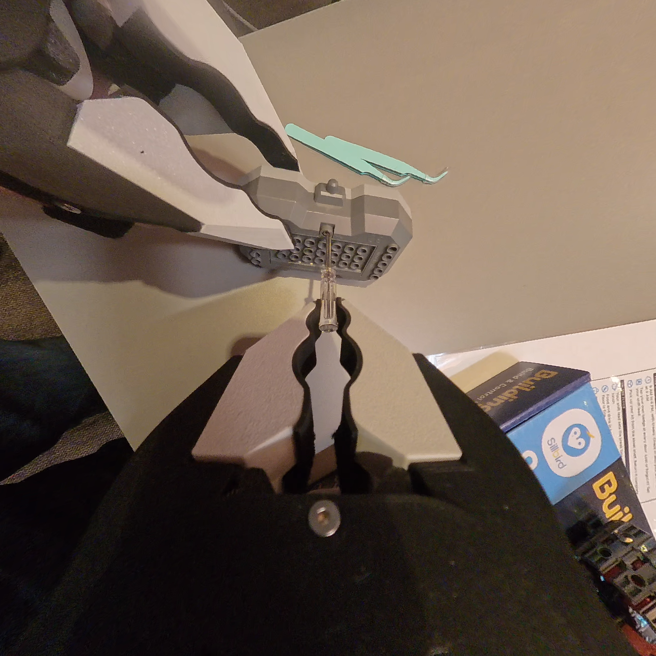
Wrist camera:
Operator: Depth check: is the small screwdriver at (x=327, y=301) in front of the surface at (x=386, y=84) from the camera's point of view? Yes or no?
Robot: Yes.
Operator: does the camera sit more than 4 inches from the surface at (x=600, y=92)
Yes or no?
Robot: Yes.
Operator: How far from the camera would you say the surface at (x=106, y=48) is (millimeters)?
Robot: Maybe 94 millimeters.
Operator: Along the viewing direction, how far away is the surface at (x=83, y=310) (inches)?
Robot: Roughly 7 inches.
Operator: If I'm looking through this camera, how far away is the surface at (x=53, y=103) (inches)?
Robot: 3 inches or so.
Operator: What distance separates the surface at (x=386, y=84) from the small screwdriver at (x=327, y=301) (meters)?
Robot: Estimated: 0.20 meters.
